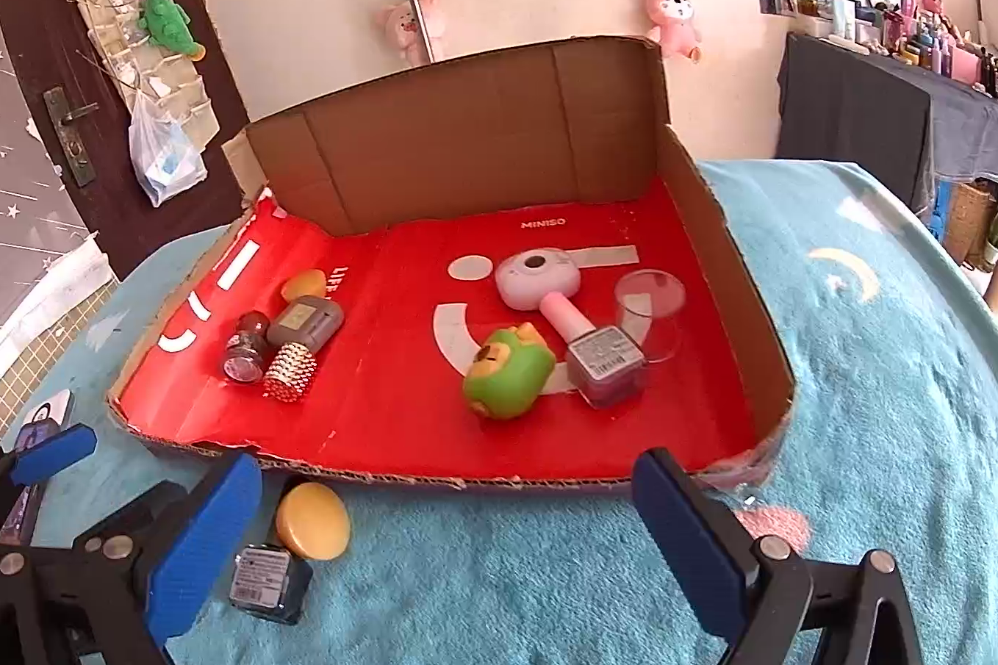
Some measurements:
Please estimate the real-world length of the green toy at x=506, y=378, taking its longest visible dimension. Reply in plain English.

The actual length of the green toy at x=506, y=378 is close to 49 mm.

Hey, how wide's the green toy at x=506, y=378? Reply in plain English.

The green toy at x=506, y=378 measures 35 mm across.

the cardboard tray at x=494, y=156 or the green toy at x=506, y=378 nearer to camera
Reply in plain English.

Of the cardboard tray at x=494, y=156 and the green toy at x=506, y=378, nearest the camera position is the green toy.

